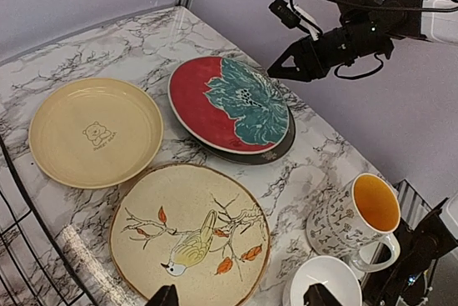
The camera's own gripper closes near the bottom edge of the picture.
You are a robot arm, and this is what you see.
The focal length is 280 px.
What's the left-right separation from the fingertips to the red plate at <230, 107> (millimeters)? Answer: left: 19 mm
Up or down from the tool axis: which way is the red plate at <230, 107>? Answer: down
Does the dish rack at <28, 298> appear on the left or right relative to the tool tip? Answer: left
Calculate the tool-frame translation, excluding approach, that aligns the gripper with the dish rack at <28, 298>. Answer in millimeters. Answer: left: 243 mm; down: 160 mm
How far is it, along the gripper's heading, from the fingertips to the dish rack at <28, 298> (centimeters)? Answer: 7.7 cm
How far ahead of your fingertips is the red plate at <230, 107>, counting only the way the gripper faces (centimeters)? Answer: 39.8 cm
